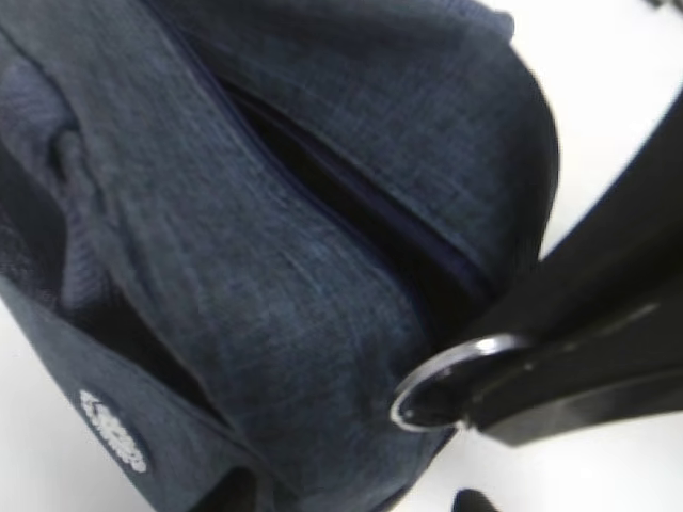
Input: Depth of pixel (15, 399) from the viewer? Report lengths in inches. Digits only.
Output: 10.3
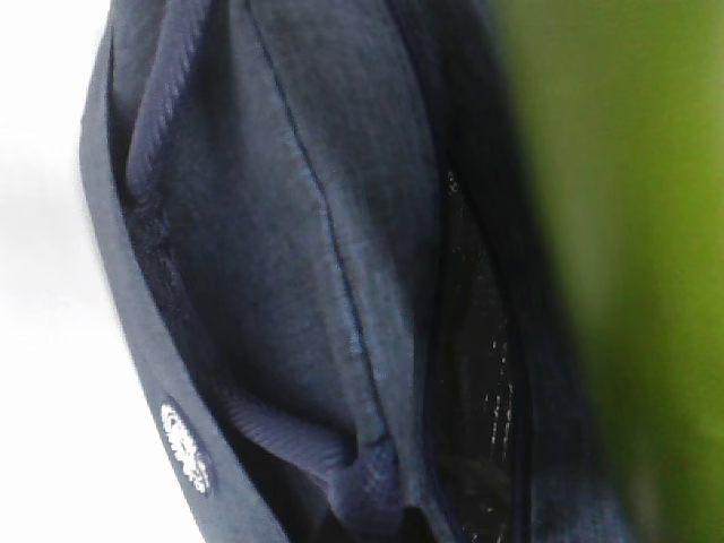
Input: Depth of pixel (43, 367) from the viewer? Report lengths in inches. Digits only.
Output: 10.2
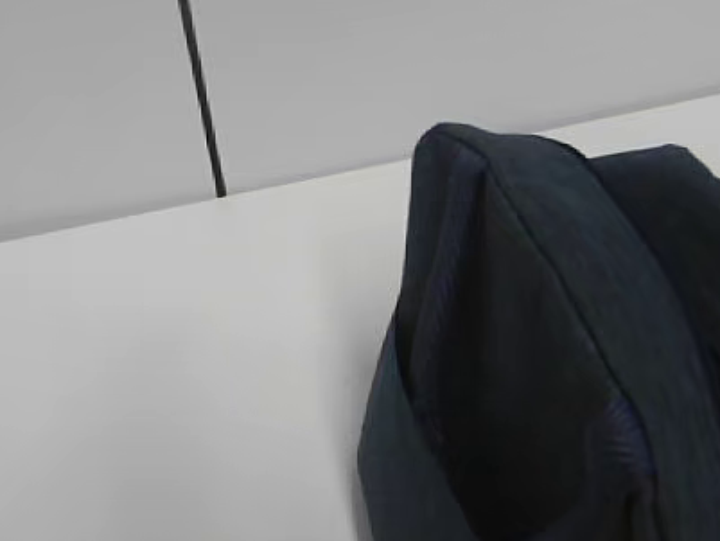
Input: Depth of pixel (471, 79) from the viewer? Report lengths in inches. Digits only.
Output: 22.2
